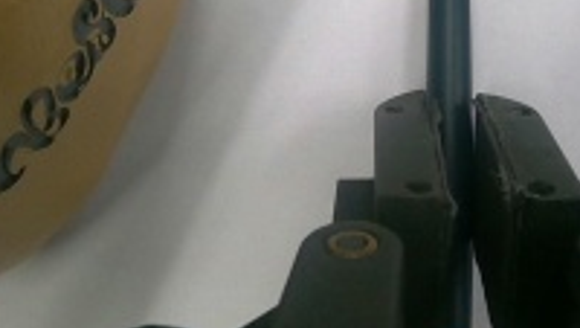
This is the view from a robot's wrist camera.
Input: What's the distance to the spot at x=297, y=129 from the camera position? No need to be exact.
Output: Close to 11 centimeters.
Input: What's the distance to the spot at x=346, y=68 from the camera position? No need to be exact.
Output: Close to 11 centimeters.
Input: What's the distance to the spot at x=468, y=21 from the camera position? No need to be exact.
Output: Close to 11 centimeters.
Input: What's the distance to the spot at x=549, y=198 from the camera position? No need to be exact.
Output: Close to 7 centimeters.
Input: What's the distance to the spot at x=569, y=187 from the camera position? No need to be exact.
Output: Close to 7 centimeters.
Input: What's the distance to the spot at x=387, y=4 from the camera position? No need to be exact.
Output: Close to 11 centimeters.
